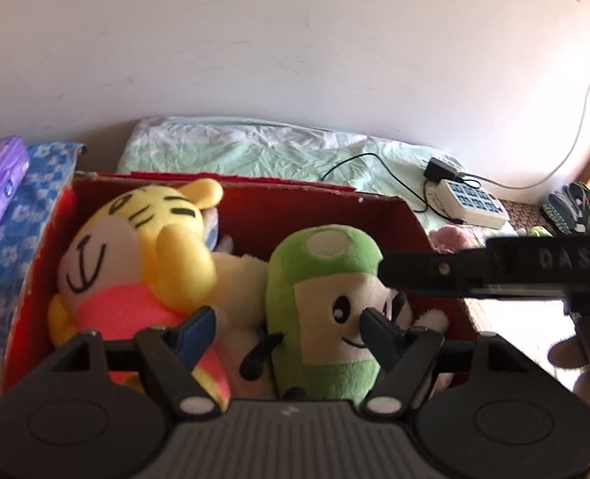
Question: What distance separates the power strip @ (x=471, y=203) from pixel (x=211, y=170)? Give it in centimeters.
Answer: 46.6

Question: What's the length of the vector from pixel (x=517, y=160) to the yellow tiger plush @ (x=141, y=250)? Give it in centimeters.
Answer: 111.6

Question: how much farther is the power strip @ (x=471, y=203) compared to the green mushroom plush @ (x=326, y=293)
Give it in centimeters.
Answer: 37.9

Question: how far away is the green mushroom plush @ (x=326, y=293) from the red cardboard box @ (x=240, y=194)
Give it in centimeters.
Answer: 11.8

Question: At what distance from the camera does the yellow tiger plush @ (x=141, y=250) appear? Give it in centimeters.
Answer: 14.7

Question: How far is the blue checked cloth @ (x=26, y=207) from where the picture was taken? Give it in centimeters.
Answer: 31.5

